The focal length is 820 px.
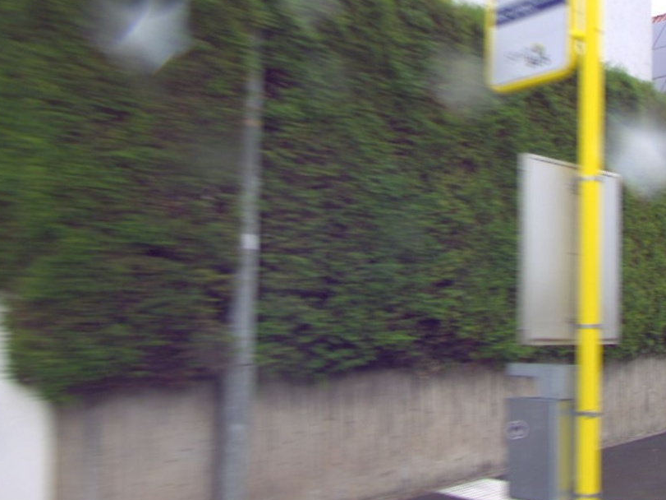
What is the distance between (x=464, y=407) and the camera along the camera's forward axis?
5.91 m

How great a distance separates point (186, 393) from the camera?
427cm

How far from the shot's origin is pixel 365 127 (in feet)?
16.1

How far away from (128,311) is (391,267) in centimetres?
187

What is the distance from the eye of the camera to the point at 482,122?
571 cm

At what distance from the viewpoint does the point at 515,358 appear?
12.9ft

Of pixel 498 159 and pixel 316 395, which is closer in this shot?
pixel 316 395

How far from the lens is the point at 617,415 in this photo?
7.60 meters

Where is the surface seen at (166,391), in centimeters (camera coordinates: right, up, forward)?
(-86, -70, 417)

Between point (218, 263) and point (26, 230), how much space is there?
0.99 m

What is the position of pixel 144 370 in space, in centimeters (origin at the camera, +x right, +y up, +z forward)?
(-94, -58, 401)

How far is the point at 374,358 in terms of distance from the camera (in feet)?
17.5

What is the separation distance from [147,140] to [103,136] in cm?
23

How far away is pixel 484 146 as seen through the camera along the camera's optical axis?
5.79 meters

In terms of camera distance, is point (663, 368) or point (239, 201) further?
point (663, 368)

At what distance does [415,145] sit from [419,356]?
1.37 meters

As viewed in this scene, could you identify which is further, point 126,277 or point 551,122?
point 551,122

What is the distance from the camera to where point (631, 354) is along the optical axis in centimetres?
782

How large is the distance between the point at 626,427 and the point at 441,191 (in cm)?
365

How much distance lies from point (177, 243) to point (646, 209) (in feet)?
16.6

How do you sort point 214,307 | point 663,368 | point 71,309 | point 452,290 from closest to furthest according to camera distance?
point 71,309
point 214,307
point 452,290
point 663,368

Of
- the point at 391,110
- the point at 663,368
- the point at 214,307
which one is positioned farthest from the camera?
the point at 663,368

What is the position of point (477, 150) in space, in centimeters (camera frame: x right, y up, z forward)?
(100, 66, 572)
